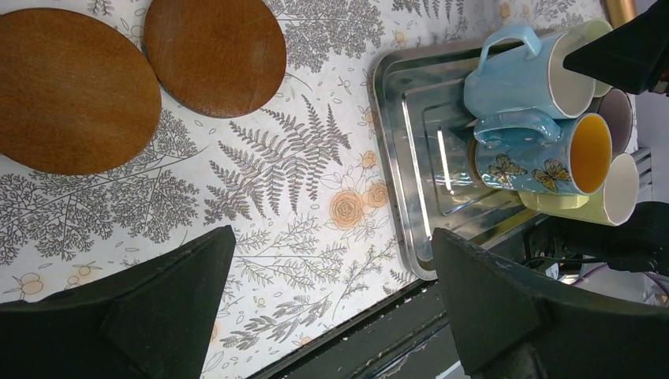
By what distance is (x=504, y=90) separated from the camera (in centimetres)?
34.8

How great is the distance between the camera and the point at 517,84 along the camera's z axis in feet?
1.091

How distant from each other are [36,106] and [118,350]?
0.228 meters

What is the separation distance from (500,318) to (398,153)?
29.5 cm

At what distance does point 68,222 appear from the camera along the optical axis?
0.788 ft

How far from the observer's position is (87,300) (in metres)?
0.069

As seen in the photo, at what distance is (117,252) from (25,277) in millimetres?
55

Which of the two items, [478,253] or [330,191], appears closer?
[478,253]

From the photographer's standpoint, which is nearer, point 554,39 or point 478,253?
point 478,253

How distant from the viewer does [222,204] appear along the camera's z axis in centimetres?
29.0

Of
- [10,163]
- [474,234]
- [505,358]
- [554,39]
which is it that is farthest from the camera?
[474,234]

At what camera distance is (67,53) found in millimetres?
224

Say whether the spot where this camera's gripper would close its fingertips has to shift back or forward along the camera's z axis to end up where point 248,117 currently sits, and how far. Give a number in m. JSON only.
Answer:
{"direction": "forward", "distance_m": 0.145}

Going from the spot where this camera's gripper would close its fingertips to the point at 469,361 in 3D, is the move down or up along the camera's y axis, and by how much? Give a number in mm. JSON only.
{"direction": "down", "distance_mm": 35}

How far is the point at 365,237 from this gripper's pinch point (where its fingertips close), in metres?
0.217

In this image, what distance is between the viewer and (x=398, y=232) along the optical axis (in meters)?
0.381

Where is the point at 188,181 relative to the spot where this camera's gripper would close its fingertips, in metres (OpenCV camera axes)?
(-0.118, -0.028, 0.127)

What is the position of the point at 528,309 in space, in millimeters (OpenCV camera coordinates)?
(43, 26, 75)

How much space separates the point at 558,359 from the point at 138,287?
0.093 m

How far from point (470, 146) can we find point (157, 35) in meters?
0.354

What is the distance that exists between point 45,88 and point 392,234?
1.049 ft

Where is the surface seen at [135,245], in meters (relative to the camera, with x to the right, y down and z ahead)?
(-0.156, 0.040, 0.261)

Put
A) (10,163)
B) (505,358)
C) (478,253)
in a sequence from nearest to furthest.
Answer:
(505,358) < (478,253) < (10,163)

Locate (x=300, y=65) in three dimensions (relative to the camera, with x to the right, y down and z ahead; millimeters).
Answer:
(-33, -118, 313)

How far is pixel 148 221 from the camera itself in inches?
10.41

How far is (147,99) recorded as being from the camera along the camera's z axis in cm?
24.8

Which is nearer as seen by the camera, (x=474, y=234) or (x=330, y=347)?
(x=330, y=347)
